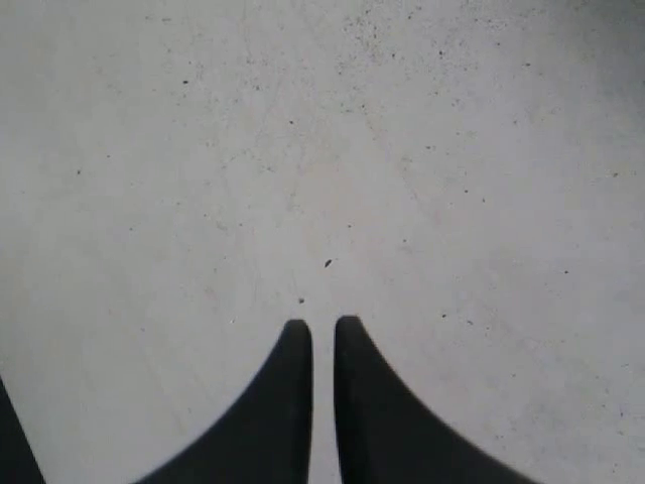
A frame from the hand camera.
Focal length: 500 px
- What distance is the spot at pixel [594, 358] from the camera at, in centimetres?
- Approximately 21.0 centimetres
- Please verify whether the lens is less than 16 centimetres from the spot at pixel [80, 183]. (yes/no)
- No
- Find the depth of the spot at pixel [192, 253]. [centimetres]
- Approximately 24.7 centimetres
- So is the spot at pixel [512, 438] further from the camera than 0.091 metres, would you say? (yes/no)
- Yes
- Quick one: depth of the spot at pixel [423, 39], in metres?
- Approximately 0.223 metres
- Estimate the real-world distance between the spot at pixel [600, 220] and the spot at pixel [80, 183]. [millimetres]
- Approximately 247 millimetres
